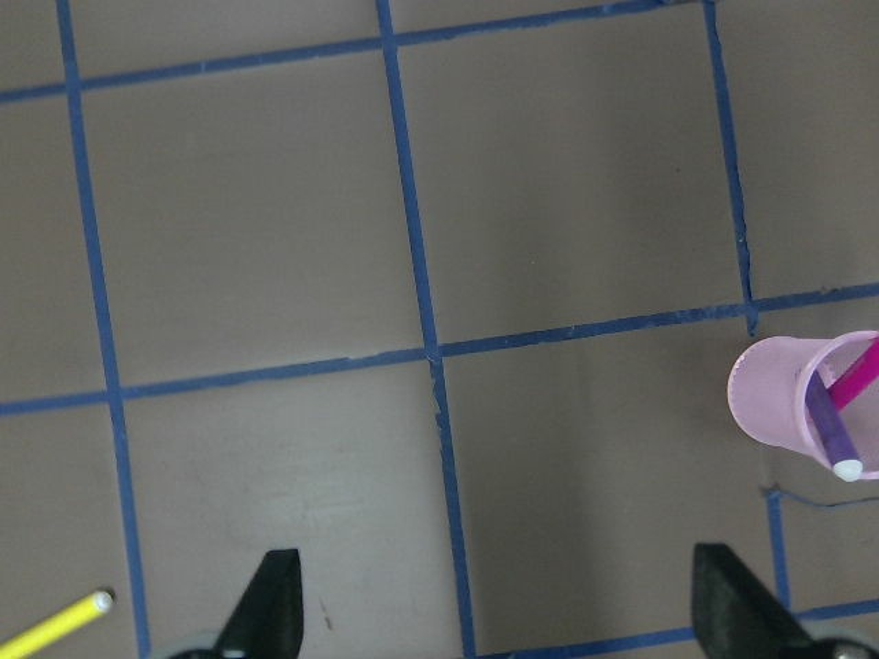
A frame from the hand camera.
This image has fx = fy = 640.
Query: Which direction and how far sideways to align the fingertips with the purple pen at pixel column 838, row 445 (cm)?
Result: 22.5 cm to the right
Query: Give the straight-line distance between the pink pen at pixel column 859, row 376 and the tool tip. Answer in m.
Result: 0.342 m
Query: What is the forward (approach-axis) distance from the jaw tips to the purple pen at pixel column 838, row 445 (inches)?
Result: 8.5 in
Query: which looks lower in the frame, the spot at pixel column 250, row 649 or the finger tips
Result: the spot at pixel column 250, row 649
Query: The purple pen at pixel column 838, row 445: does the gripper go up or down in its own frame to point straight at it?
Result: down
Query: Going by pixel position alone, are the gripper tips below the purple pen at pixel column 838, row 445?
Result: yes
